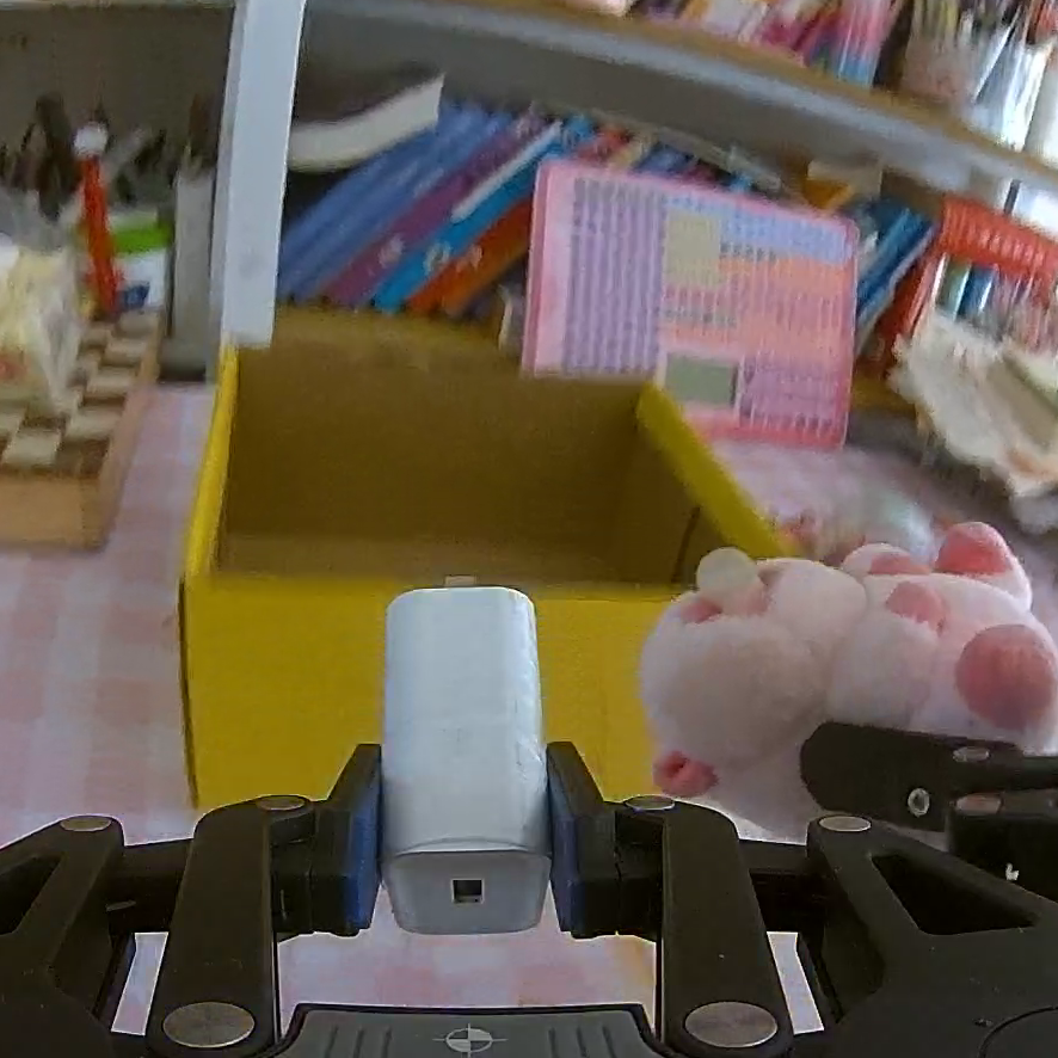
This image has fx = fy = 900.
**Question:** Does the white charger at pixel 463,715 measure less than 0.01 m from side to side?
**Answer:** no

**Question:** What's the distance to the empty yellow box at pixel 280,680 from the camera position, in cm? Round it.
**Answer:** 31 cm from the camera.

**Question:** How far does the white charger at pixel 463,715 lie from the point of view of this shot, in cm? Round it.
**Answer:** It's 13 cm away.

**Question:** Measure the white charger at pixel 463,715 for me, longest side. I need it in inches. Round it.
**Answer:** Around 2 in long.

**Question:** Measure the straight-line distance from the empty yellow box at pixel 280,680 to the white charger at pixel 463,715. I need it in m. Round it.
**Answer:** ~0.18 m

